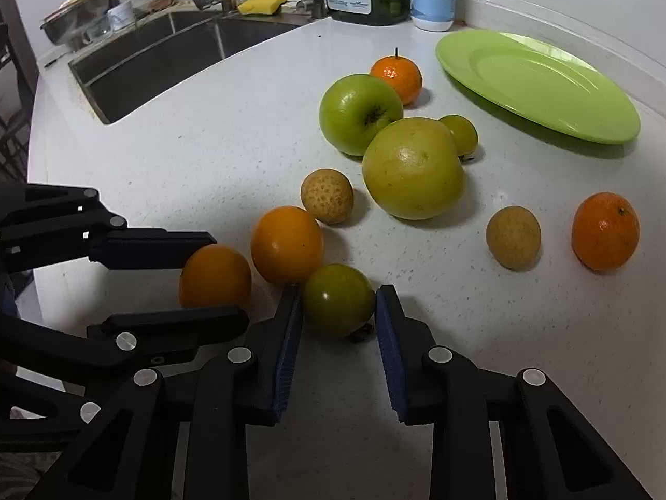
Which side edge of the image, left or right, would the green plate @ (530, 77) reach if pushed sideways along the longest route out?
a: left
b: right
a
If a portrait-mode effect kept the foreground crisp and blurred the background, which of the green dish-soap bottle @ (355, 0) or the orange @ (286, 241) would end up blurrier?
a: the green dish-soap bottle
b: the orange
a
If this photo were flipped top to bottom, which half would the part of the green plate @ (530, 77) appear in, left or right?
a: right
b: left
a
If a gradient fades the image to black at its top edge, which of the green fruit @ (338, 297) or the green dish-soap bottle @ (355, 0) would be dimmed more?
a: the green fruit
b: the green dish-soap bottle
b
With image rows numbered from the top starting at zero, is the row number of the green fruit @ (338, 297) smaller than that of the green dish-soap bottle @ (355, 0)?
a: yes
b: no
b
